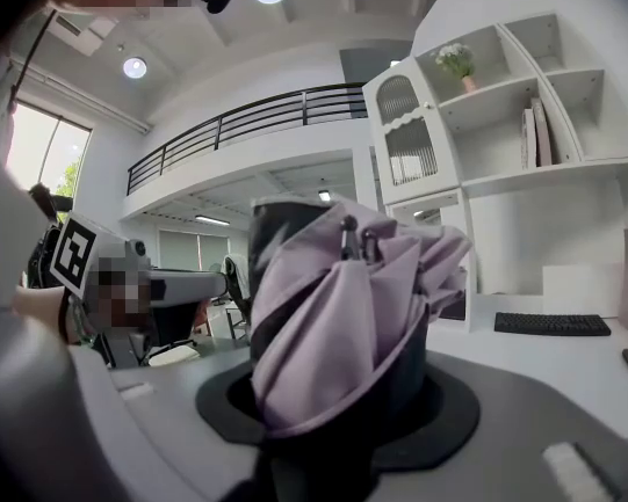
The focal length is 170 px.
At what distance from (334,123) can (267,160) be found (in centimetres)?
98.2

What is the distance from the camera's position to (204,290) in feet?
0.52

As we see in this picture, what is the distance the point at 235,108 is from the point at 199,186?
56.83 inches

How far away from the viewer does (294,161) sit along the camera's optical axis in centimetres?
222.6

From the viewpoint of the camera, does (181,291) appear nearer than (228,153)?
Yes

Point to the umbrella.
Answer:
(336,311)

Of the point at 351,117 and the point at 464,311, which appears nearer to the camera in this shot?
the point at 464,311

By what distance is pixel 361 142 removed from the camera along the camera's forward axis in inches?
74.17

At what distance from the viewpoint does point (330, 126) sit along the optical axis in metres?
1.96

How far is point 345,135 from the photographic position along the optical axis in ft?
6.31

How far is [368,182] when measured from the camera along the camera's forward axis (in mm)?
1890

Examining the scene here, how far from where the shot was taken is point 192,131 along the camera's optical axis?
8.792ft

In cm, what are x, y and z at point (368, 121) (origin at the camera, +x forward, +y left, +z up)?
(184.9, -63.6, 164.0)

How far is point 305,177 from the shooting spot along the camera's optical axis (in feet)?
10.83

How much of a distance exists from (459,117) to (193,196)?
4.47m

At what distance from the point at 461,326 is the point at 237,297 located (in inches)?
58.27

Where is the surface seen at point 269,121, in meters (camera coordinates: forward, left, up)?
(2.357, 0.719, 1.983)

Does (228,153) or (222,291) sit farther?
(228,153)
